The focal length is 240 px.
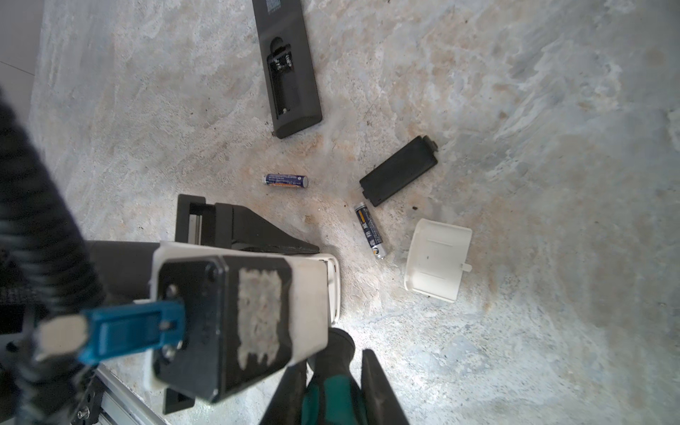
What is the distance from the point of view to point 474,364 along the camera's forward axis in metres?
0.16

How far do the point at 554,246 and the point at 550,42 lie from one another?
0.12 meters

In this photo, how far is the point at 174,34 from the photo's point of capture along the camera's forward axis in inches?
10.96

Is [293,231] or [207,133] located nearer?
[293,231]

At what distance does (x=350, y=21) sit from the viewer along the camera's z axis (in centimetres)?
19.7

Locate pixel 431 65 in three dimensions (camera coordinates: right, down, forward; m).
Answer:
(0.075, -0.112, 0.174)

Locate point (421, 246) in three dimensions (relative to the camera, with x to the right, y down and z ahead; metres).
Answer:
(0.068, 0.012, 0.173)

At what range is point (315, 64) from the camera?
0.686ft

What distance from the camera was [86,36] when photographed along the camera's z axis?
350 mm

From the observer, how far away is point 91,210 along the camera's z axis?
33.8 cm

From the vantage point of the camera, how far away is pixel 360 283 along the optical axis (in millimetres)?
191

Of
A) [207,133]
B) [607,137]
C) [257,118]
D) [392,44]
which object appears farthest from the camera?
[207,133]

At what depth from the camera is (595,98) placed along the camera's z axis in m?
0.14

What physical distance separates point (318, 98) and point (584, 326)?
231mm

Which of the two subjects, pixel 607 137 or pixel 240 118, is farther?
pixel 240 118

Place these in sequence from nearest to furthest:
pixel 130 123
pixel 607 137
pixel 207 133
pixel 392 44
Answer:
1. pixel 607 137
2. pixel 392 44
3. pixel 207 133
4. pixel 130 123

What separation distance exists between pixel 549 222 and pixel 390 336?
0.12 m

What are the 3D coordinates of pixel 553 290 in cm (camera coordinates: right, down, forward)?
(13.8, 3.5, 14.6)

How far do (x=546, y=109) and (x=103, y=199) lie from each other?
47.9cm

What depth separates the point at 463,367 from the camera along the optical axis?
0.535 ft

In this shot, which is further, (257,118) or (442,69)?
(257,118)

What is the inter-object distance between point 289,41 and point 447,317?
236mm

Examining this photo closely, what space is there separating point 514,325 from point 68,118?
1.966 ft
